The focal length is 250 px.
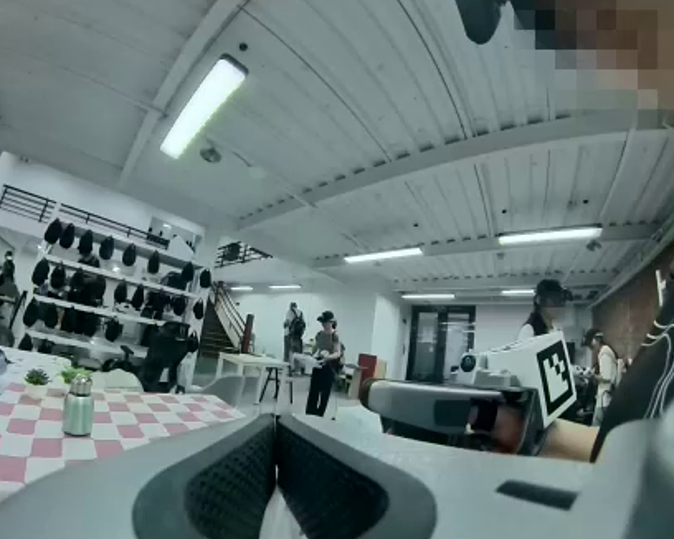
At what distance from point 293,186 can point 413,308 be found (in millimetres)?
4670

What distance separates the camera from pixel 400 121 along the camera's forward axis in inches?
77.96

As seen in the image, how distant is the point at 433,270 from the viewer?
5224mm

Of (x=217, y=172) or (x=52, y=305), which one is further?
(x=217, y=172)

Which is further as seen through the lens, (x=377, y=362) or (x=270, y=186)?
(x=377, y=362)

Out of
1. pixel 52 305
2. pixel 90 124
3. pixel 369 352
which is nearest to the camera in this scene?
pixel 52 305

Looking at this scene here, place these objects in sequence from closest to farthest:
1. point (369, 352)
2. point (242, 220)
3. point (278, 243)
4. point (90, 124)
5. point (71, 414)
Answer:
point (71, 414), point (90, 124), point (242, 220), point (278, 243), point (369, 352)

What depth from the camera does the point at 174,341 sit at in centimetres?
192.9

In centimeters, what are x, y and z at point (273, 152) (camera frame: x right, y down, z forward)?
(-60.3, -121.1, 240.9)

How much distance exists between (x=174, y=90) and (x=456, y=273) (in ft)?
18.04

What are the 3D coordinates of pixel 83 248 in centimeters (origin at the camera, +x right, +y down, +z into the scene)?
(-245.8, -28.5, 166.9)

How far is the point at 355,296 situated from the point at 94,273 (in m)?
4.82

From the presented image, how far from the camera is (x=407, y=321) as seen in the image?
623.5cm

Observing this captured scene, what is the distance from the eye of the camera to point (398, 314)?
6182 mm

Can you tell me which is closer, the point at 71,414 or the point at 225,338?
the point at 71,414

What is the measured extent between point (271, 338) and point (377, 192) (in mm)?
4511

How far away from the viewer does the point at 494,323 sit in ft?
18.14

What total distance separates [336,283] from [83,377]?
5.53 meters

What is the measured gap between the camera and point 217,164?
100.74 inches

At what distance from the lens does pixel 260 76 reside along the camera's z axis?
5.153ft

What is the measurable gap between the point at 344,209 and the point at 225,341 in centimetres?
468.9

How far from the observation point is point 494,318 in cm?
554.7

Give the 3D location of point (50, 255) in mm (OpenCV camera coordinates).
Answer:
(-2665, -227, 1396)
